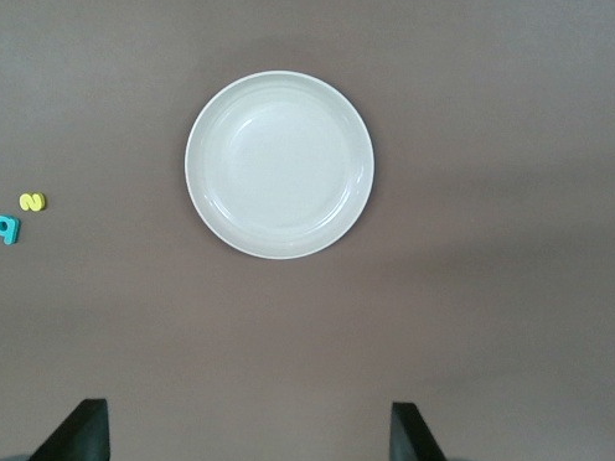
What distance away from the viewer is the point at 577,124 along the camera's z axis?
1.728 ft

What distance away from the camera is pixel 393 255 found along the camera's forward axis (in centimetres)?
55.9

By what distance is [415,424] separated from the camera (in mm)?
131

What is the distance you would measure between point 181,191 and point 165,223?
43 millimetres

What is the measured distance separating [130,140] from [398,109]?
29.1 centimetres

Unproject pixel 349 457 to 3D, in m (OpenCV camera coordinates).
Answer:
(0.054, 0.299, 0.626)

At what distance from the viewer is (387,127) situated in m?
0.52

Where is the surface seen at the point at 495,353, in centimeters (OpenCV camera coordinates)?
(23.0, 15.2, 59.4)

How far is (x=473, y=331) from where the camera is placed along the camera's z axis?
58.5cm

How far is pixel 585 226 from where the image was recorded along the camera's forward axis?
556 mm

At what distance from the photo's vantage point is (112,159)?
521 millimetres

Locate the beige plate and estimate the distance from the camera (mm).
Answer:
(279,162), 524 mm

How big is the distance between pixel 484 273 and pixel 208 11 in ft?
1.37

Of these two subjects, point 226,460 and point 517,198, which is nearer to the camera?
point 517,198

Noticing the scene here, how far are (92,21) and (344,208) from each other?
1.073 feet

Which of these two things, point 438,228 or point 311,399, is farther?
point 311,399

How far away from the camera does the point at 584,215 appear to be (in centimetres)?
55.3

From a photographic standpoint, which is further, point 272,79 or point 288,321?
point 288,321
